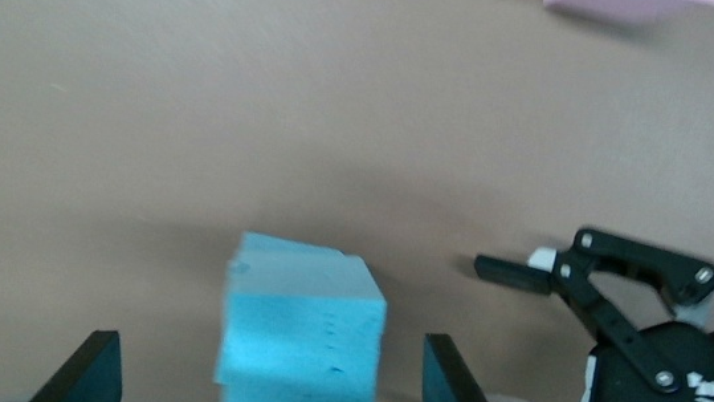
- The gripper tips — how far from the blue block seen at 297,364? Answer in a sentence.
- The distance from the fingertips to the blue block seen at 297,364 is 17 mm.
